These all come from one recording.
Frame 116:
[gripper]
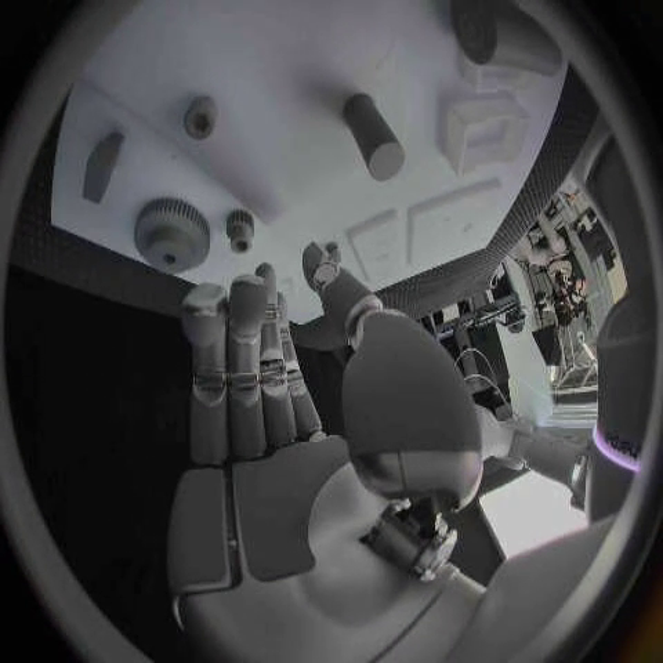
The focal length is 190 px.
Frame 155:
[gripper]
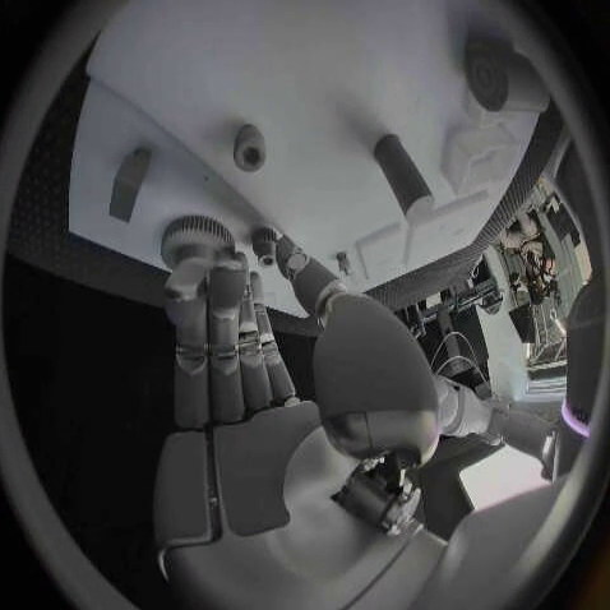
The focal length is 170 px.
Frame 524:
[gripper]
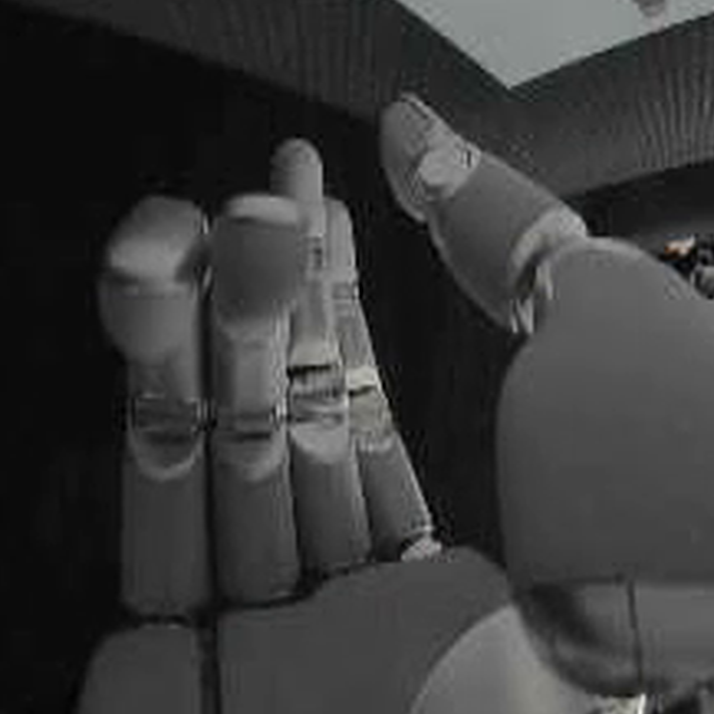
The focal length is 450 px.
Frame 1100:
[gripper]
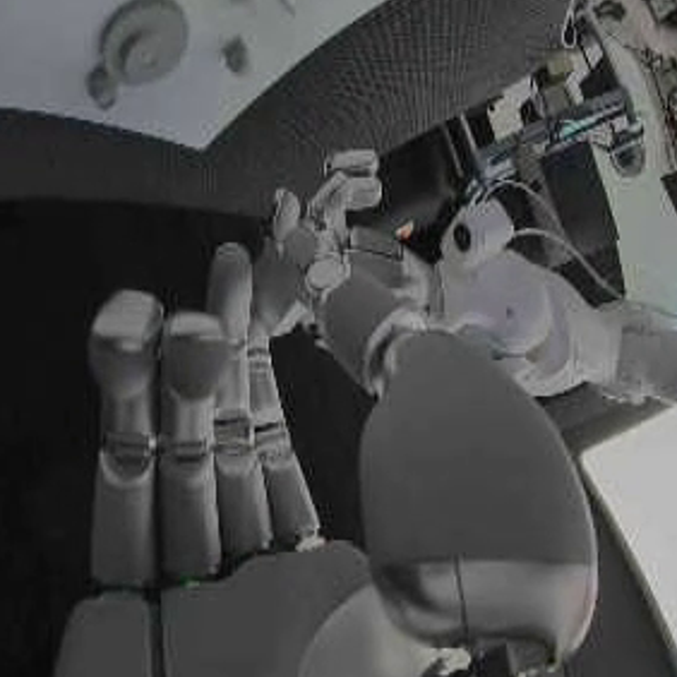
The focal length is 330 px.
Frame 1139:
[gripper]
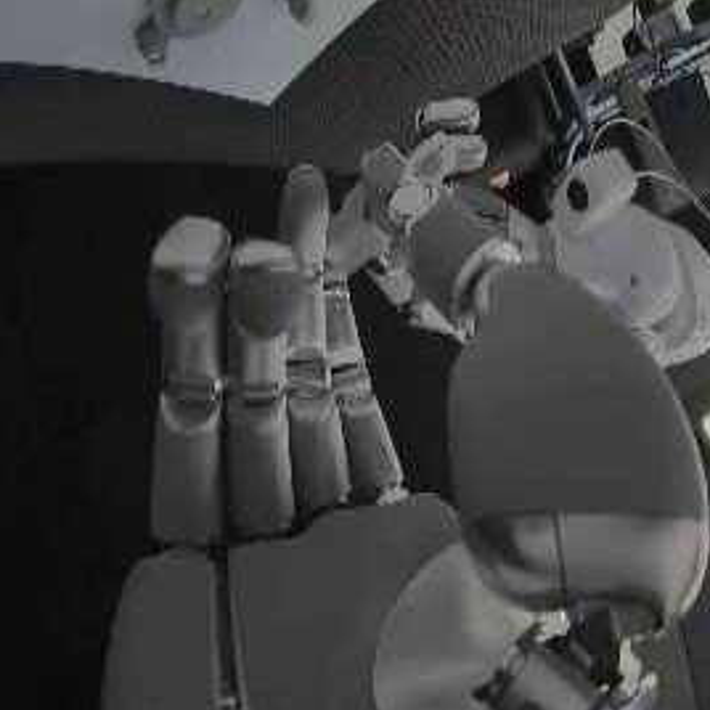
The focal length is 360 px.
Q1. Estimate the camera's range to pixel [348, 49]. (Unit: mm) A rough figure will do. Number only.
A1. 309

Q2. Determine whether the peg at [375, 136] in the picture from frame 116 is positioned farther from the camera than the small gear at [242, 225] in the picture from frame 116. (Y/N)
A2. N

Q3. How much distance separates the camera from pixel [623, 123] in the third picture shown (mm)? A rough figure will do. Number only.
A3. 356

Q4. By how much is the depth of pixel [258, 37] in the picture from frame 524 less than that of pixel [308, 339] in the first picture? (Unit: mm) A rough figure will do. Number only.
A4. 324

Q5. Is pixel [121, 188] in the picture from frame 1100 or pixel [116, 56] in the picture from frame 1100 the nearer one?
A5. pixel [116, 56] in the picture from frame 1100

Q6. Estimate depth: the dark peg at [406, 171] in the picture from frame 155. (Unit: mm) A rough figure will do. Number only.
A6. 62

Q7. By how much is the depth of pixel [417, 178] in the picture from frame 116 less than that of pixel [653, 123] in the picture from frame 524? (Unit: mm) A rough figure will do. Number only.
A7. 228

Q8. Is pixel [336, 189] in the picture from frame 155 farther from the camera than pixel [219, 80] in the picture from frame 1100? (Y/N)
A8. N

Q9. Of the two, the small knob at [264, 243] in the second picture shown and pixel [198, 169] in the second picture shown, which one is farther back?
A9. small knob at [264, 243] in the second picture shown

